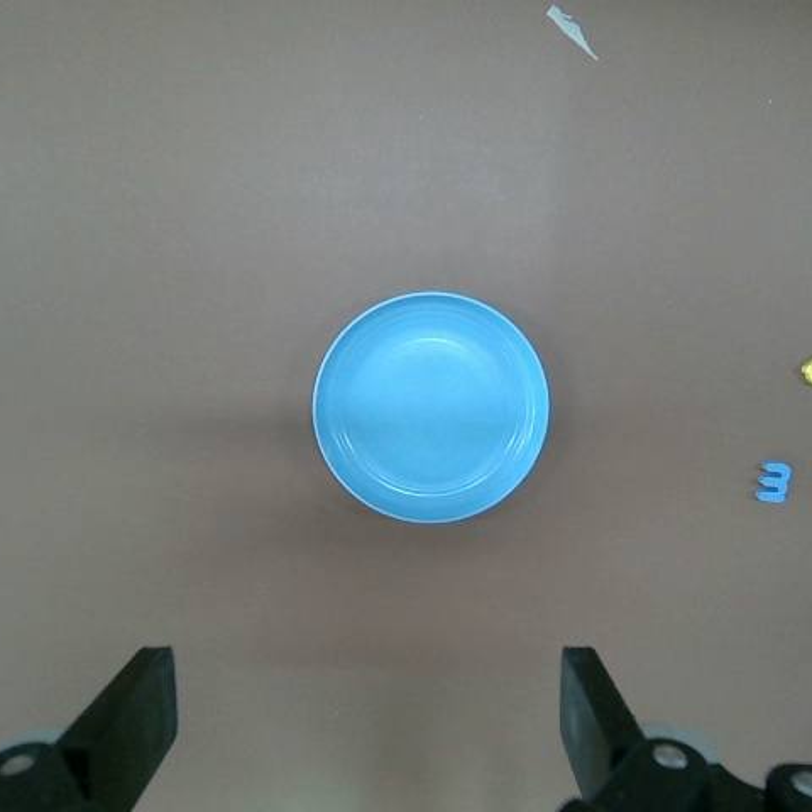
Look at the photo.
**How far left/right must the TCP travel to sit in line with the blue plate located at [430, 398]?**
26 mm to the right.

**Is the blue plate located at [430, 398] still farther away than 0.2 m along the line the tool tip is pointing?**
yes

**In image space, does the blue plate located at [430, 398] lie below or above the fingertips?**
Above.

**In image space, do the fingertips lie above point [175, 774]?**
Yes.

